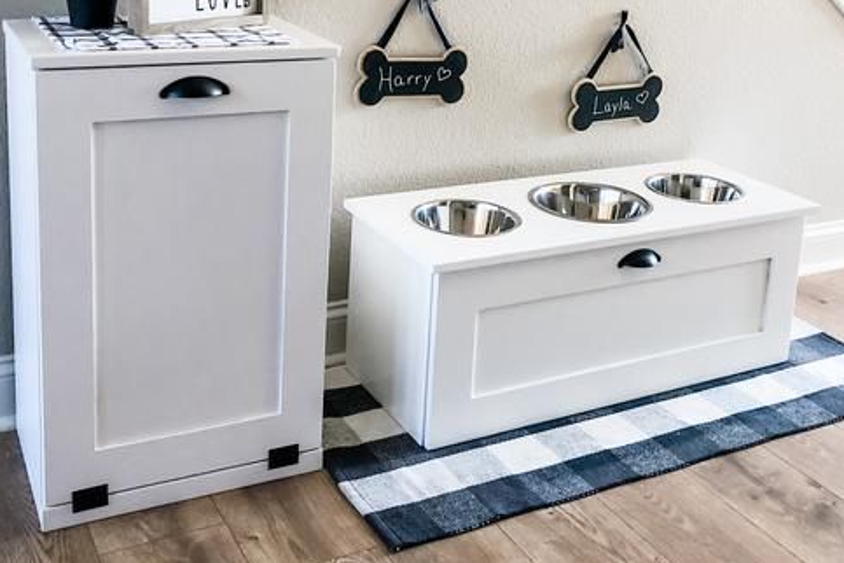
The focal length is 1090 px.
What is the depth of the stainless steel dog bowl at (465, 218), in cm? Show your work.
Edges: (411, 212), (519, 223)
Actual size ≈ 23.7 cm
Apparent size = sqrt((519 - 411)^2 + (223 - 212)^2) = 109 px
Depth = focal length * actual size / apparent size = 1090 * 23.7 / 109 = 237.0 cm
